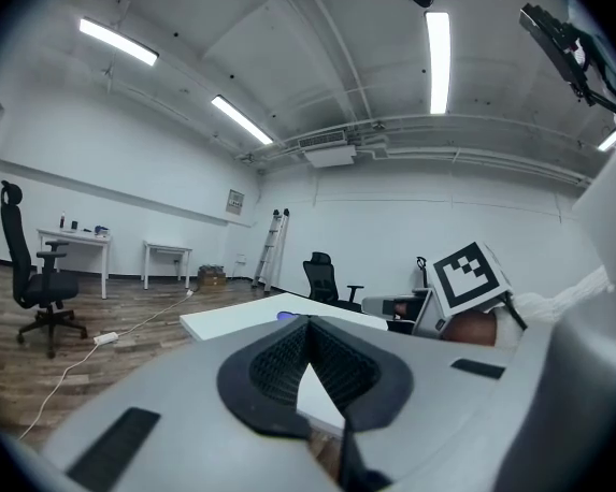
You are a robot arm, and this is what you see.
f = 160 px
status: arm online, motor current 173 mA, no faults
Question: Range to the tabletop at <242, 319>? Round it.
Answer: 52 cm

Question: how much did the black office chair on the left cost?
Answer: can't tell from the photo

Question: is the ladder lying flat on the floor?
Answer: no, the ladder is standing upright near the wall.

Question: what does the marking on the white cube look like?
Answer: it's a black square with a blocky white pattern inside.

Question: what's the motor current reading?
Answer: 173 mA

